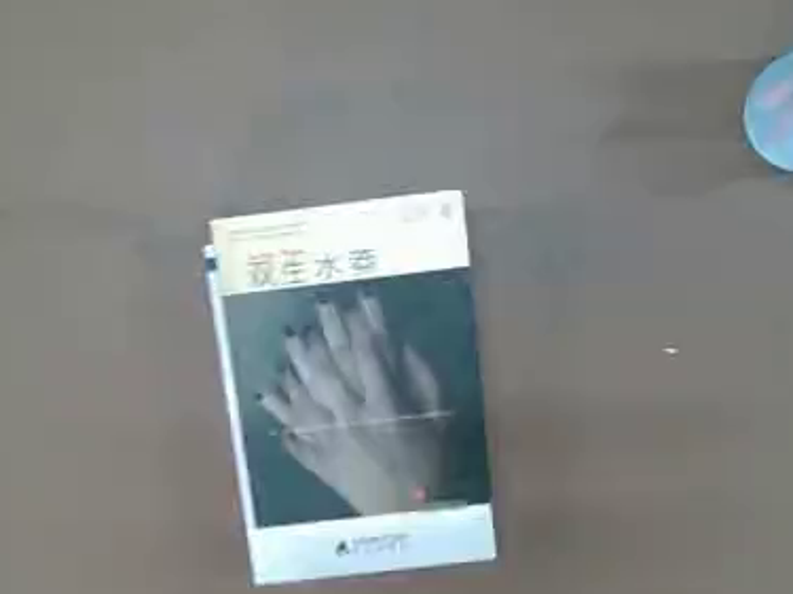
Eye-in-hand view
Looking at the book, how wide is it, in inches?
6.8 inches
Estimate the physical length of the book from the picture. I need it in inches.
10.0 inches
